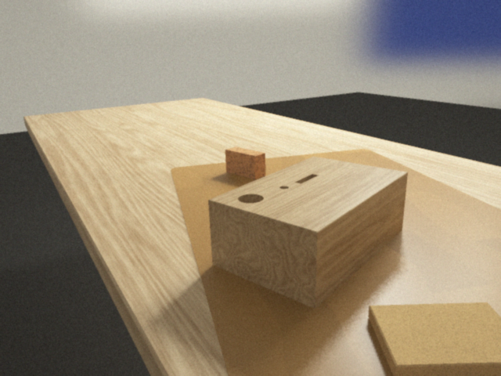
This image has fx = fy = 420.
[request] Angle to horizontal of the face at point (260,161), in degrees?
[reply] ~90 deg
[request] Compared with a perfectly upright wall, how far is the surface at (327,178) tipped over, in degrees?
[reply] ~90 deg
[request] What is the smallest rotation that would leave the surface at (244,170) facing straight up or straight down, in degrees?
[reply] ~90 deg
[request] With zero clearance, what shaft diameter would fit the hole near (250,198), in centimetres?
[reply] ~2.1 cm
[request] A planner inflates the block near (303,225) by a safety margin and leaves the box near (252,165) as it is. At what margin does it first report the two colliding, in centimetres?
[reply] ~12.0 cm
